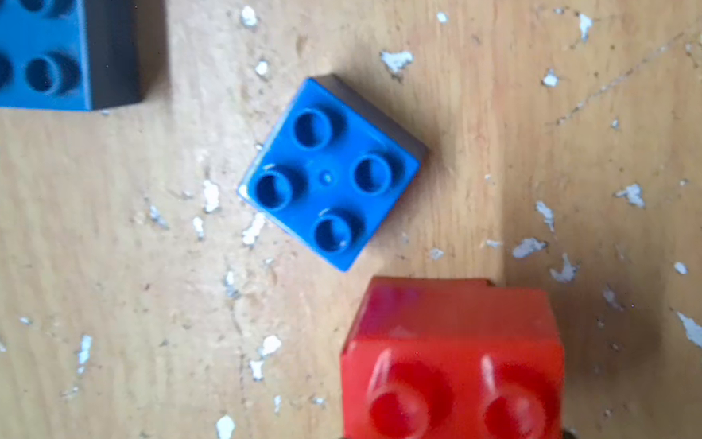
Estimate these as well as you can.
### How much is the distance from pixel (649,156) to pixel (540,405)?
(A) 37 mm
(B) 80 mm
(B)

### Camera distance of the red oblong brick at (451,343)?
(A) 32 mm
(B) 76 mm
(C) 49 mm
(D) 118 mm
(B)

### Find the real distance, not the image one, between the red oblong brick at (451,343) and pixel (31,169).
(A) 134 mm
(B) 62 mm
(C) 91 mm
(A)

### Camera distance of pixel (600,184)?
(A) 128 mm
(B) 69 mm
(A)

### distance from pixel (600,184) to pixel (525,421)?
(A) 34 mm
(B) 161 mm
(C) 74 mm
(C)

